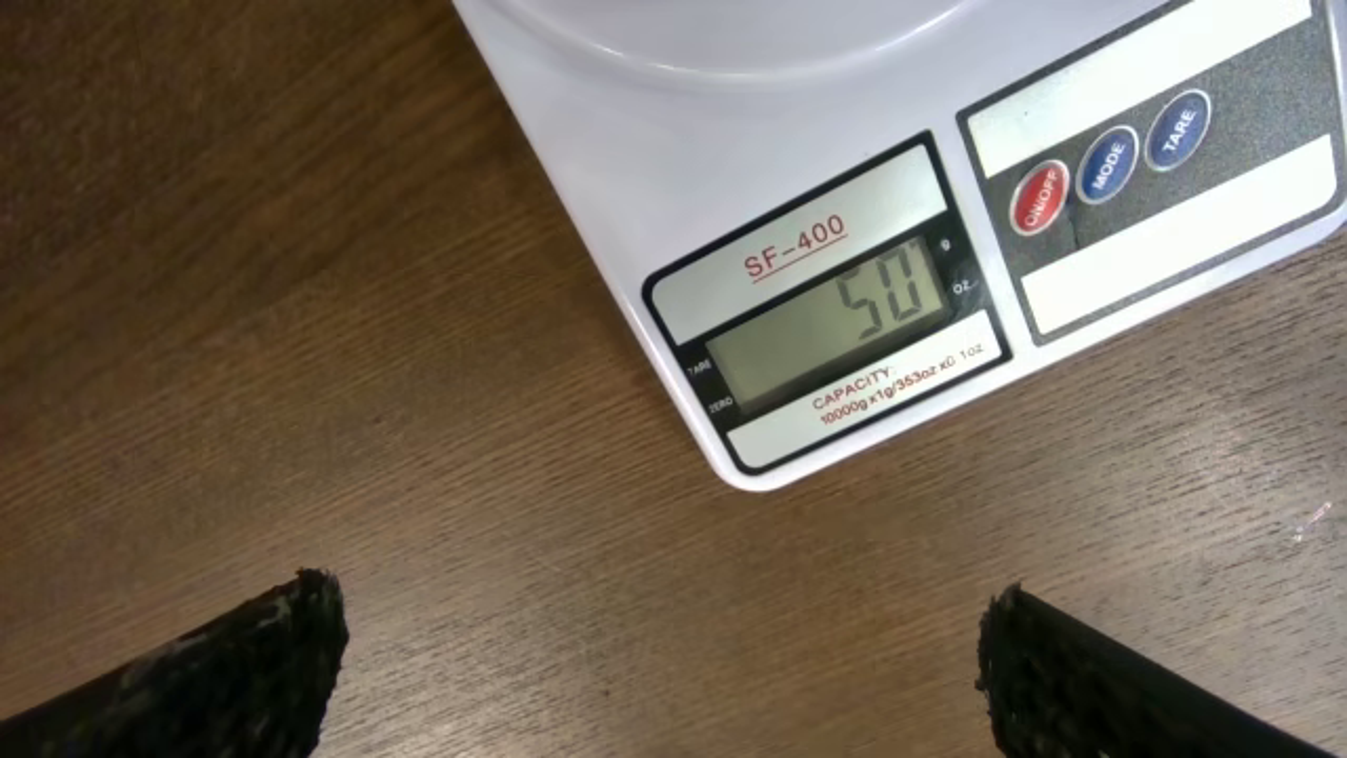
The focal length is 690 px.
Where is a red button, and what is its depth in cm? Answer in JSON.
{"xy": [1040, 196], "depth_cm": 14.3}
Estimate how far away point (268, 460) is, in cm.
19.1
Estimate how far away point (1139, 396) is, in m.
0.173
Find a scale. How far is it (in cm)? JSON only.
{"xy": [899, 192], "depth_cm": 14.3}
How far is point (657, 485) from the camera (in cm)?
18.7
